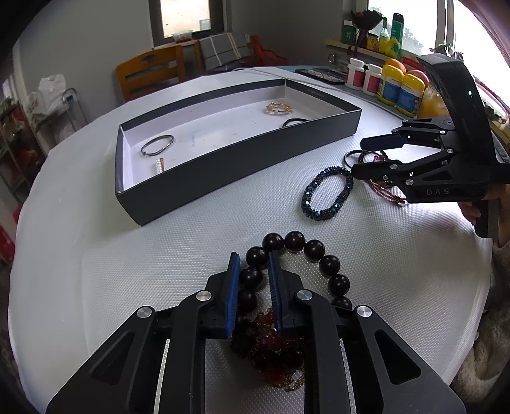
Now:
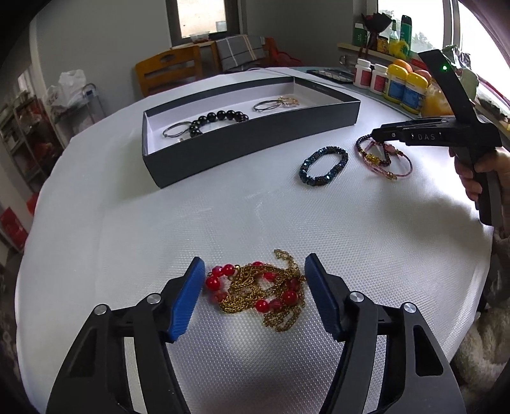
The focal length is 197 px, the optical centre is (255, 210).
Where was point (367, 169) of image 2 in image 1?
[373, 193]
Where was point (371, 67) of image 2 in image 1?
[365, 68]
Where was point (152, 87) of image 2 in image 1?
[134, 89]
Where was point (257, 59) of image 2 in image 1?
[241, 58]
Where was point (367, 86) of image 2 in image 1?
[360, 87]
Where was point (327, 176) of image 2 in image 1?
[333, 208]
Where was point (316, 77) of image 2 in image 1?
[307, 78]
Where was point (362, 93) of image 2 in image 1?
[356, 95]
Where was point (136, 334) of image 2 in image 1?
on the gripper
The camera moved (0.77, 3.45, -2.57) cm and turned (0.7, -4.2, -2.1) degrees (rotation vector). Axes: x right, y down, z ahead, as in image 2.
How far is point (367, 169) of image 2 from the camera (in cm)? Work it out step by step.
Same point in image 1: (373, 193)
Lens distortion: too large to triangulate
Depth ≈ 18.8 cm
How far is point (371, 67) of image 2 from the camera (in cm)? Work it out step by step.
Same point in image 1: (365, 68)
Lens distortion: too large to triangulate
Depth ≈ 38.7 cm
